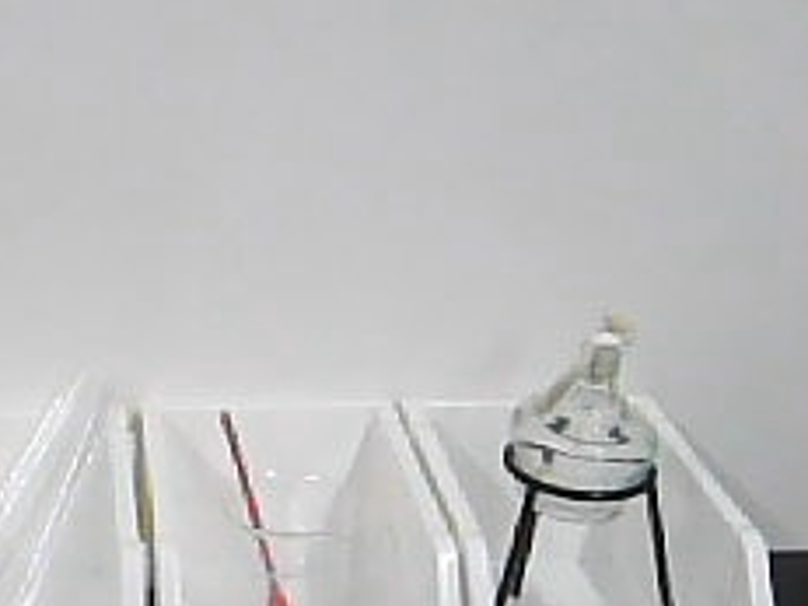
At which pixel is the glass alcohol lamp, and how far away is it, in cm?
(585, 418), 91.6 cm
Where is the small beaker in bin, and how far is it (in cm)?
(288, 572), 101.2 cm
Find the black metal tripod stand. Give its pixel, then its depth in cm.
(515, 562), 105.6 cm
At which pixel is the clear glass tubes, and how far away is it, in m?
(5, 516), 1.027 m
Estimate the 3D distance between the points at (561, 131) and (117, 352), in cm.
28.6
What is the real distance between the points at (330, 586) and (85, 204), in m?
0.265
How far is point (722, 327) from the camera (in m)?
1.041
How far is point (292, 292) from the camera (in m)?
1.014
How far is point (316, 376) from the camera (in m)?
1.035
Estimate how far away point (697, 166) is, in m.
0.996
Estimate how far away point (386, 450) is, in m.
1.017
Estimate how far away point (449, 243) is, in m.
1.001
